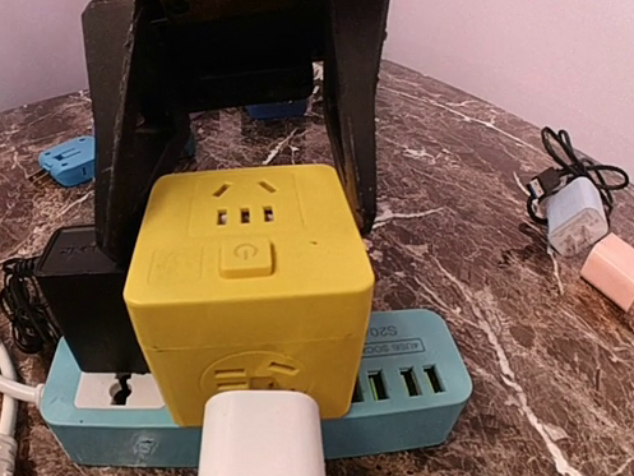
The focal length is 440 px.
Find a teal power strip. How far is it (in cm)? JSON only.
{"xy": [413, 392], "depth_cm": 14.3}
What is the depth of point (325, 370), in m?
0.112
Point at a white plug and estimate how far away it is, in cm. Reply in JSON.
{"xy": [577, 220], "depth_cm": 23.3}
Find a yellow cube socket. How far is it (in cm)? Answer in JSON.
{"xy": [249, 294], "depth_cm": 9.6}
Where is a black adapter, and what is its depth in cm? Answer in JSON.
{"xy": [82, 283], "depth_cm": 12.4}
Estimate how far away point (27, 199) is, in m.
0.316
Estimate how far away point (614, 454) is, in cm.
14.3
